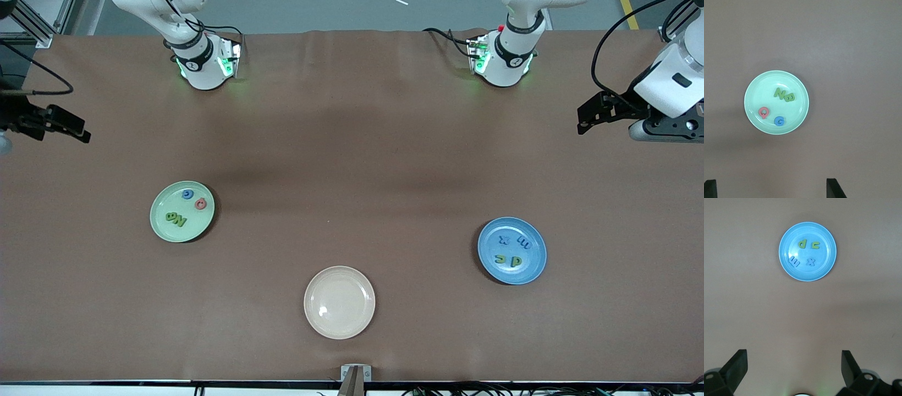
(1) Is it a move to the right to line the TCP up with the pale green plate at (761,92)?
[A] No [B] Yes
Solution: A
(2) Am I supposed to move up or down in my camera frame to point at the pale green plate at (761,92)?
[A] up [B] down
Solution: A
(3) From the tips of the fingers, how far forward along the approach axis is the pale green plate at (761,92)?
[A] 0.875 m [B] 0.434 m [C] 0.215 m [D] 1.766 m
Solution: B
